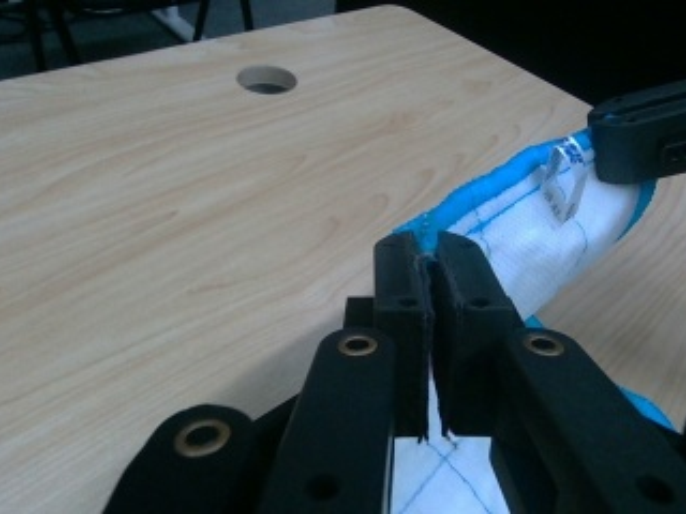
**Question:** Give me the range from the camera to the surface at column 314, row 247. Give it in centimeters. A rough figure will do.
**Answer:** It's about 27cm away.

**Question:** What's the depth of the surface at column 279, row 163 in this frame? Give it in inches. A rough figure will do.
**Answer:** The surface at column 279, row 163 sits about 13in away.

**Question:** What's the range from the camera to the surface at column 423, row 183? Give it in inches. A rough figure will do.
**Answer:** 13in or so.

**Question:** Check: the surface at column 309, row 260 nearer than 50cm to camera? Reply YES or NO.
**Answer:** YES

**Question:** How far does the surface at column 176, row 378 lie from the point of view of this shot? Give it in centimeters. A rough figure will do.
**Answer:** It's 21cm away.

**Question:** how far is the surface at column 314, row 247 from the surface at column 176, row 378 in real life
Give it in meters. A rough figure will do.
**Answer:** The distance is about 0.10m.

